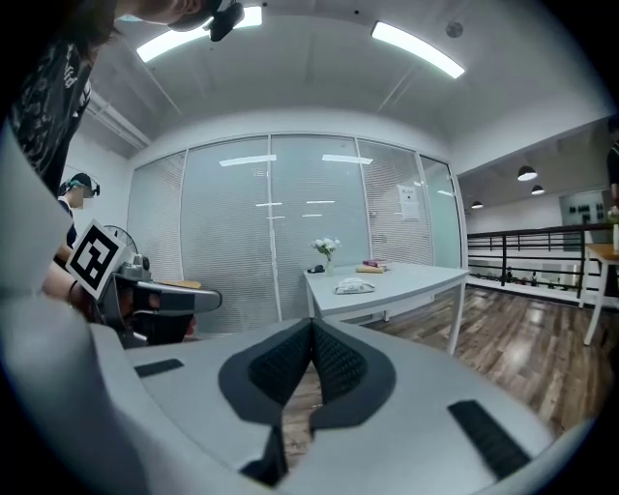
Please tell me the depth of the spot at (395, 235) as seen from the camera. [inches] 68.8
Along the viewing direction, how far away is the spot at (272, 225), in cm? 152.8
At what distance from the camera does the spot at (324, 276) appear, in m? 1.198
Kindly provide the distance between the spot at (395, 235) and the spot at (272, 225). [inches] 60.0
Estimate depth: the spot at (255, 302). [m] 1.499
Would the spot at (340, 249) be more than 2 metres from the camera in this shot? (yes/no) no
